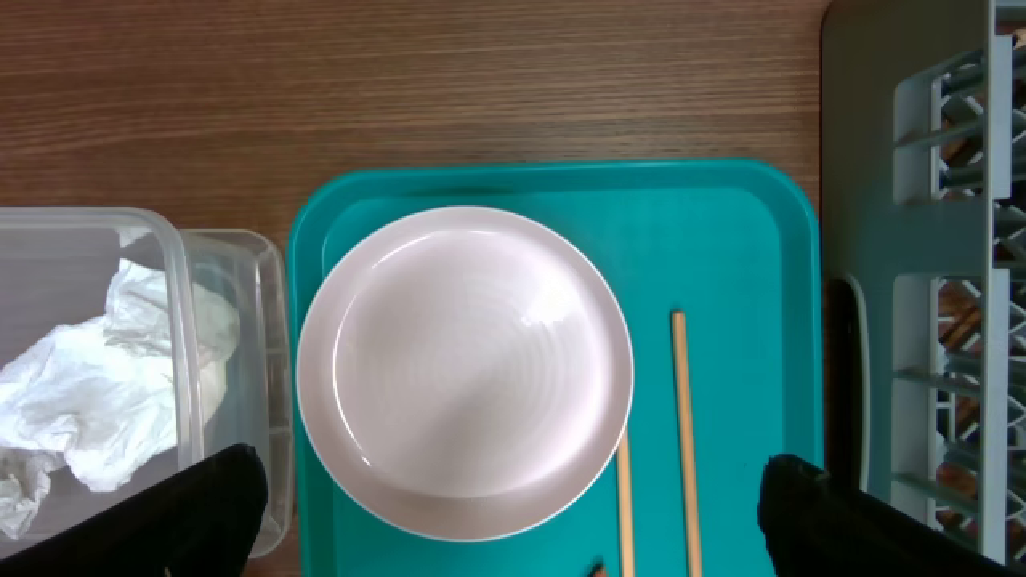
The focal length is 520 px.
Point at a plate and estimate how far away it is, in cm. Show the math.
Location: (465, 367)
Edge pixels: (297, 373), (632, 373)
Span in the image = 632 − 297 = 335 px
Actual span ≈ 18.5 cm
Distance from the camera = focal length × actual span / span in the image = 520 × 18.5 / 335 = 28.7 cm
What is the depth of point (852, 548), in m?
0.071
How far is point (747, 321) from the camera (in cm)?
30.9
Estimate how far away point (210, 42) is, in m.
0.302
